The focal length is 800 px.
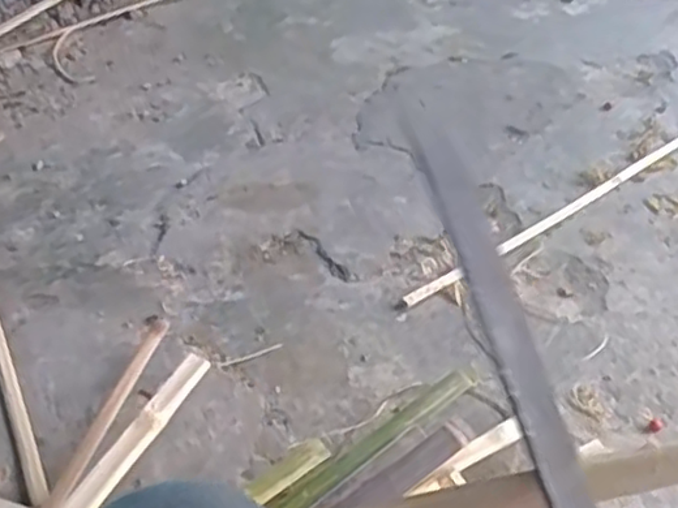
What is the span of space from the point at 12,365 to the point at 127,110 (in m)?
0.768

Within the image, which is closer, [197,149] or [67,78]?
[197,149]

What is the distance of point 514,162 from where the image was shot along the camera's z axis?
1531mm

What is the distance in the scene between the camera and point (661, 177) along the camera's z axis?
151.6 cm

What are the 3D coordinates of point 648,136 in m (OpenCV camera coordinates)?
(0.649, -0.247, 1.645)

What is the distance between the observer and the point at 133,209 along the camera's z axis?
1384mm

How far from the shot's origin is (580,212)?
1.403 meters

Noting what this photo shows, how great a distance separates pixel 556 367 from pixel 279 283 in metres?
0.422

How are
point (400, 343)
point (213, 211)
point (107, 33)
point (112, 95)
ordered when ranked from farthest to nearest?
point (107, 33) → point (112, 95) → point (213, 211) → point (400, 343)

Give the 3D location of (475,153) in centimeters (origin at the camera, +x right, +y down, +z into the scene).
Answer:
(26.3, -19.5, 152.4)

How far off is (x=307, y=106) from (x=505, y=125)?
420 millimetres

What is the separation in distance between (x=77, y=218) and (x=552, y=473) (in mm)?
1162

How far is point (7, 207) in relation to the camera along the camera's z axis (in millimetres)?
1389

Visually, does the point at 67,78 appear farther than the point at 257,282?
Yes

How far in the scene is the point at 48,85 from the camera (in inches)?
69.82

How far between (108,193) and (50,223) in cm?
11.8

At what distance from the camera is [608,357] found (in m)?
1.089

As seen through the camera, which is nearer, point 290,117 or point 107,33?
point 290,117

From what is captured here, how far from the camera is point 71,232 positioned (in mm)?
1325

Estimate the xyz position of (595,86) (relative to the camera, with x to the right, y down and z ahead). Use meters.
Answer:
(0.609, -0.399, 1.871)

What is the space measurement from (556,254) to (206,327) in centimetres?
58.2

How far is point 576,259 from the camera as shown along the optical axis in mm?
1293

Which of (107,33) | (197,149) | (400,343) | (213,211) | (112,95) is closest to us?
(400,343)
